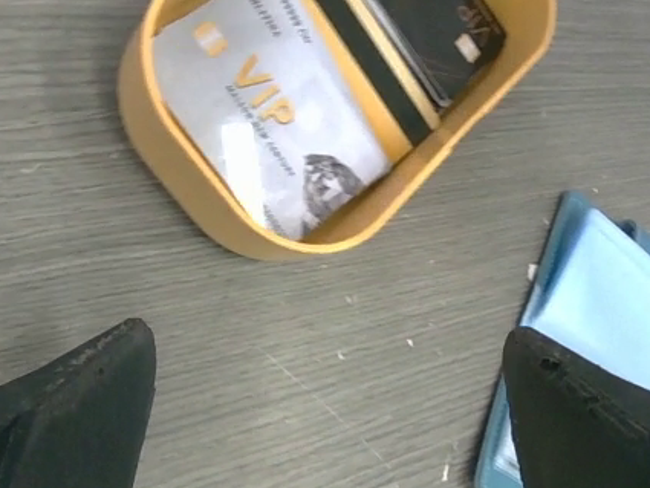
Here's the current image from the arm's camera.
From the camera's point of view, which is nearer: the surface at <612, 338> or the surface at <263, 471>?
The surface at <263, 471>.
Relative to the camera, is the surface at <571, 285> farther off than the surface at <68, 219>?
Yes.
I need to know: is the surface at <179, 348> over 40 cm from the camera?
No.
In this picture, how far from the camera is the surface at <632, 351>, in centimetres?
32.4 cm.
I'd like the distance from the camera to the surface at <341, 282>. Use centimetres.
26.3 cm.
how far the surface at <612, 338> from the surface at <341, 282>
Use centimetres.
14.8 cm.
Taking depth into account, what's the distance between the surface at <68, 219> and the surface at <571, 285>, in centimetres?
22.2 cm.
How far would I have to move to get from the surface at <632, 351> to the surface at <263, 471> in a straight line, in centimetres?
19.8 cm.
